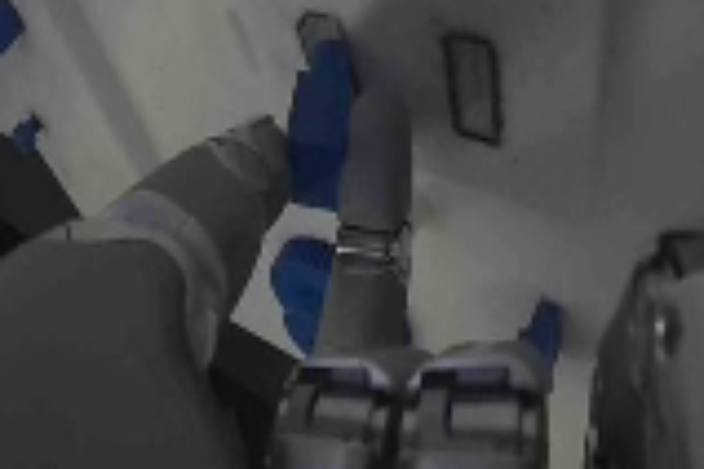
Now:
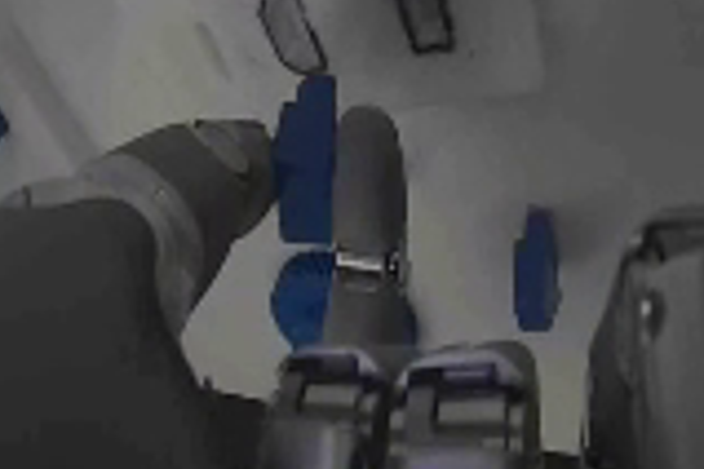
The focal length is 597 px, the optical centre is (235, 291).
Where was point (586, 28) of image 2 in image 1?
[645, 176]
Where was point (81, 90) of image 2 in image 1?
[103, 15]
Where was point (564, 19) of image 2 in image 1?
[624, 158]
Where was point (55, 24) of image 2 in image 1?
out of view
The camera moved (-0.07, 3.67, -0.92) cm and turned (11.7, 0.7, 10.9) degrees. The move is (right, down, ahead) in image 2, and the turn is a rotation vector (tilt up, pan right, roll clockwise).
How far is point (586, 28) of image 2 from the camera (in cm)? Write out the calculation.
Same point in image 1: (645, 176)
Lens distortion: too large to triangulate
Estimated depth ≈ 12.2 cm
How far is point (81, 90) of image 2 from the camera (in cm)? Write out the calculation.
Same point in image 1: (103, 15)
Lens distortion: too large to triangulate
Estimated depth ≈ 22.8 cm
